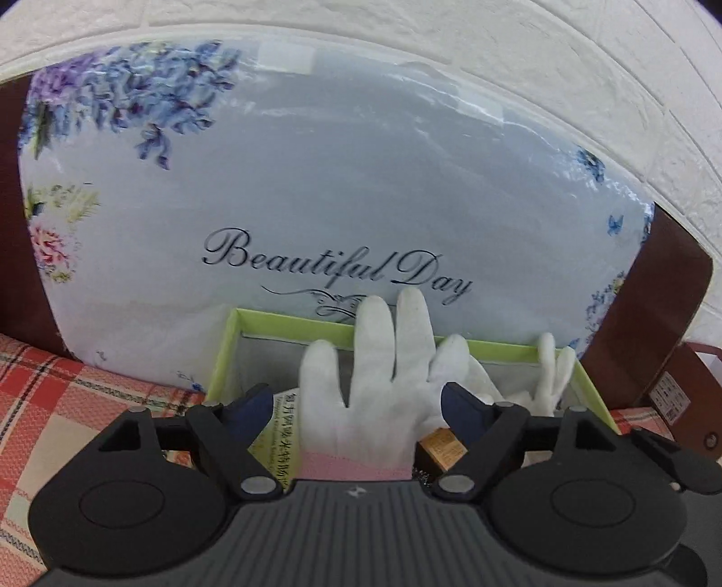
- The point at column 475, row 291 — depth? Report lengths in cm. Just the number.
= 22
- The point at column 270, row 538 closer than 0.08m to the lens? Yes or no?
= Yes
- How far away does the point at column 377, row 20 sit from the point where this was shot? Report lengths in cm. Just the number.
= 14
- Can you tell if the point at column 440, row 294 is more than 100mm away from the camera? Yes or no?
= Yes
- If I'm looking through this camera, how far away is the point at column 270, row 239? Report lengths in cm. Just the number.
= 19
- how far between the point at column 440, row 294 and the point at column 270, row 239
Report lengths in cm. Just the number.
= 11
